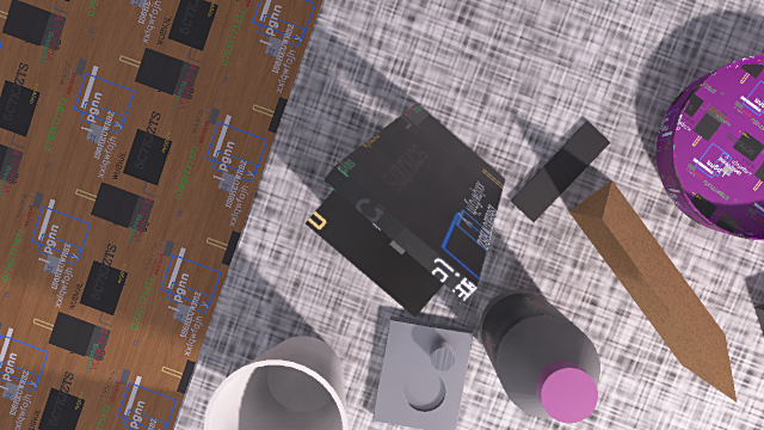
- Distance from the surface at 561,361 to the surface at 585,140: 18.4cm
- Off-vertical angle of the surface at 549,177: 90°
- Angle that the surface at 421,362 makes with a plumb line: 90°
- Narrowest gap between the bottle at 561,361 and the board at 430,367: 0.6cm
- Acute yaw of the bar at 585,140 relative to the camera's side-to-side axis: 47°
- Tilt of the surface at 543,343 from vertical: 31°
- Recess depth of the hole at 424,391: 0.5cm
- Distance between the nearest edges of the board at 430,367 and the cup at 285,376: 2.6cm
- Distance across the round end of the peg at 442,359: 1.7cm
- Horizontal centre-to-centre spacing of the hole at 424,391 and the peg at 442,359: 3.3cm
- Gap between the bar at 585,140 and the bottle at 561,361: 5.1cm
